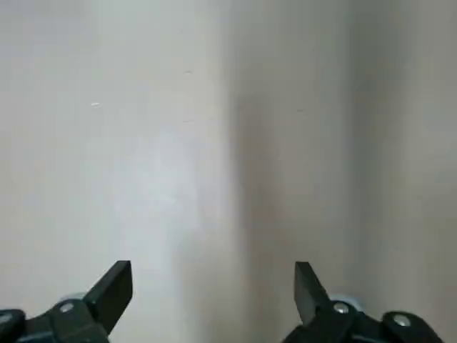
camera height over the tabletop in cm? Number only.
46.7
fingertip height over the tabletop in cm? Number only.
32.5
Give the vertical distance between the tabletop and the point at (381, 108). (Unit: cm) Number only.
0.0
